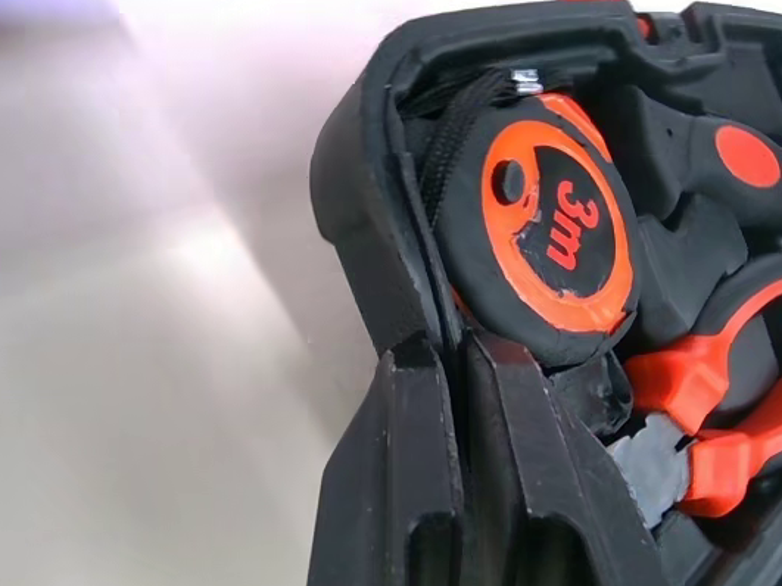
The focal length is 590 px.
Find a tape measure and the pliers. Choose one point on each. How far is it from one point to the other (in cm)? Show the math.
Tape measure: pixel (535, 215), depth: about 11.4 cm
Pliers: pixel (701, 477), depth: about 13.2 cm
Offset in the image plane: about 7.1 cm
Depth offset = 13.2 - 11.4 = 1.8 cm
Straight-line distance = sqrt(offset in the image plane^2 + depth offset^2) = sqrt(7.1^2 + 1.8^2) = 7.3 cm
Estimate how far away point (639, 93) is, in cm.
14.5
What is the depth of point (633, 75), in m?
0.15
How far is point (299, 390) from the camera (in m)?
0.13
